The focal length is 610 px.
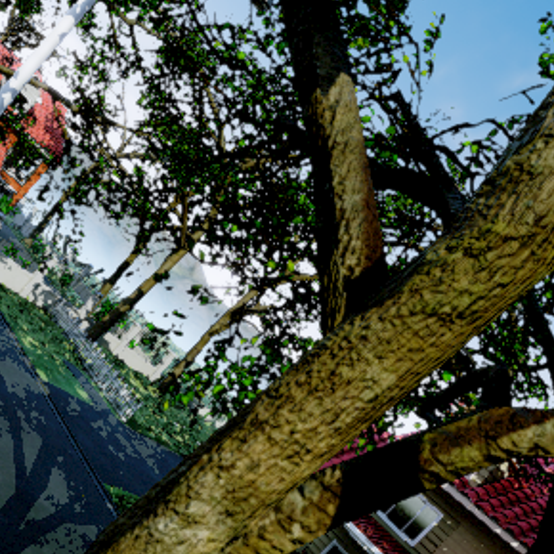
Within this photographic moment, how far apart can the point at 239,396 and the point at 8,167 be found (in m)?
38.4

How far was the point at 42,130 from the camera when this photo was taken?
39.7 metres

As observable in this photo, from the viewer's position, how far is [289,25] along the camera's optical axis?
170 inches

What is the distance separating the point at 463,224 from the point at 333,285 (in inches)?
26.1

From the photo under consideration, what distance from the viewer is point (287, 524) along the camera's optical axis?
10.3 ft

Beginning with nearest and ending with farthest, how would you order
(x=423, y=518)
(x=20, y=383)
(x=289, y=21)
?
1. (x=289, y=21)
2. (x=20, y=383)
3. (x=423, y=518)

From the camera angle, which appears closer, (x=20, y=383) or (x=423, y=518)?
(x=20, y=383)

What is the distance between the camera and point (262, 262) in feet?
118

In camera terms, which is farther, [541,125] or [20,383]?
[20,383]

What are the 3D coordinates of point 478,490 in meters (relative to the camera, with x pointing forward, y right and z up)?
(18.99, 6.01, -6.57)

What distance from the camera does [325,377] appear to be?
2859 mm

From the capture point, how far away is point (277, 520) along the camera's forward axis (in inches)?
123

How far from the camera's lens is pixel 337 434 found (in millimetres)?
2857

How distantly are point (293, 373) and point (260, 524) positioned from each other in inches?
33.6

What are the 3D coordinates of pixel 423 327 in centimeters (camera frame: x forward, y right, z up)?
(292, 64, -25)

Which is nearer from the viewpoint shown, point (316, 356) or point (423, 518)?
point (316, 356)

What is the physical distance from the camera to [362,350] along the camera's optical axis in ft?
9.46

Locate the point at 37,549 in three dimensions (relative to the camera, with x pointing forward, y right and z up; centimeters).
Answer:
(996, -431, -491)

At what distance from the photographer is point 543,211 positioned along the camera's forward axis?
301cm

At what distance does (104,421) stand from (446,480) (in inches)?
746

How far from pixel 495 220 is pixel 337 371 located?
970mm

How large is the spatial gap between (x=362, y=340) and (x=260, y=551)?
4.08 feet

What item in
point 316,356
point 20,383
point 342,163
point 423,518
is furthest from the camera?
point 423,518
